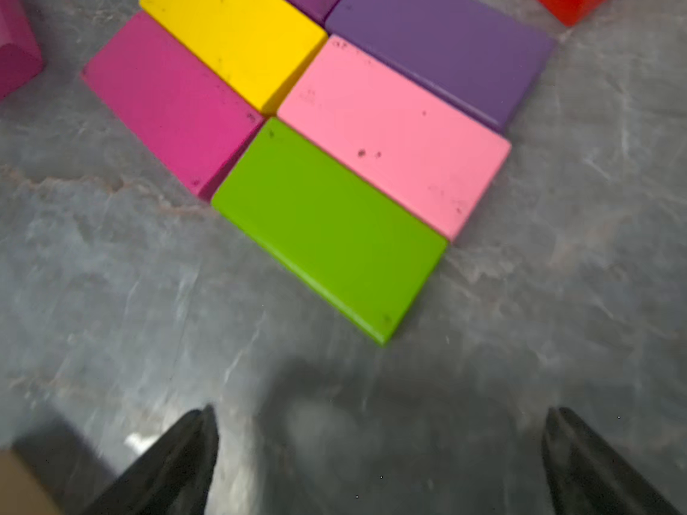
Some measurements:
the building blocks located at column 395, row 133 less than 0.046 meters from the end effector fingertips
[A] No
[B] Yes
[A]
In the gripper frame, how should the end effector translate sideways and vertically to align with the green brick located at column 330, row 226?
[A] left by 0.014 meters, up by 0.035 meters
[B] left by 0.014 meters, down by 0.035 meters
[A]
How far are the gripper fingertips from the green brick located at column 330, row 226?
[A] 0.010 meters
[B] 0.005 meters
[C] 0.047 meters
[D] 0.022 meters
[C]
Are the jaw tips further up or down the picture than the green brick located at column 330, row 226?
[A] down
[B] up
[A]
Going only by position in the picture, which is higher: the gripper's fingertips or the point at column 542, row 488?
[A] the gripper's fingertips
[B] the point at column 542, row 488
[A]
